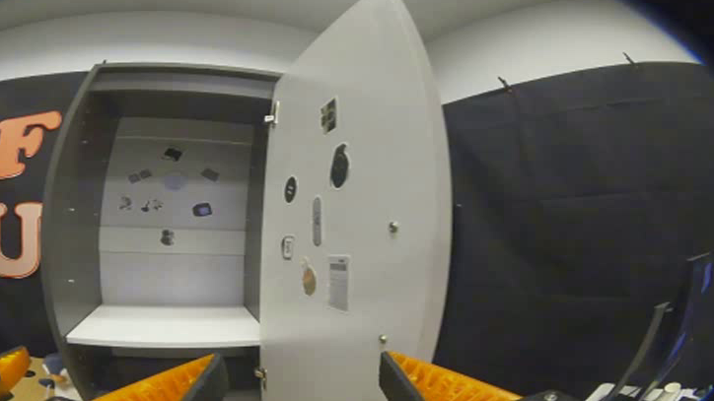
[INFO] depth of the spot at pixel (532, 293) (millimeters): 834
[INFO] the spot at pixel (532, 293) / the spot at pixel (561, 250) distance (millimeters): 174
[INFO] farthest of the spot at pixel (333, 389) and the spot at pixel (384, 312): spot at pixel (333, 389)
[INFO] the spot at pixel (176, 321) range from camera (millimeters): 556
[INFO] distance from the spot at pixel (74, 144) to the spot at pixel (144, 104) (millimeters): 226
[INFO] the spot at pixel (144, 104) camera distance (millimeters): 564
